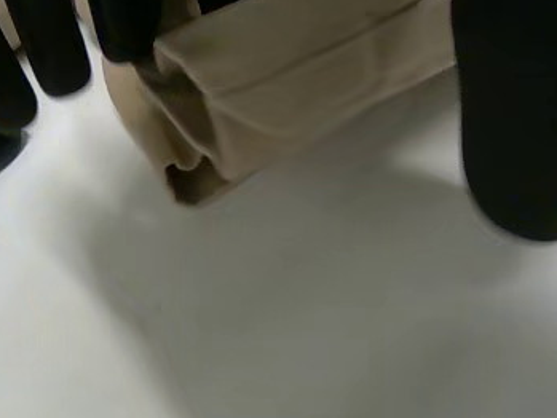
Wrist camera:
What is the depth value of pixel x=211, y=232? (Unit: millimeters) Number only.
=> 205
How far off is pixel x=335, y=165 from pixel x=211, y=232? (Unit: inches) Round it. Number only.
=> 2
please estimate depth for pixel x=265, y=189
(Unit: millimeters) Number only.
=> 208
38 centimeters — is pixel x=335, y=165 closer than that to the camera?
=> Yes
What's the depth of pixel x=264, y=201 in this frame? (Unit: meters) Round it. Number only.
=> 0.21
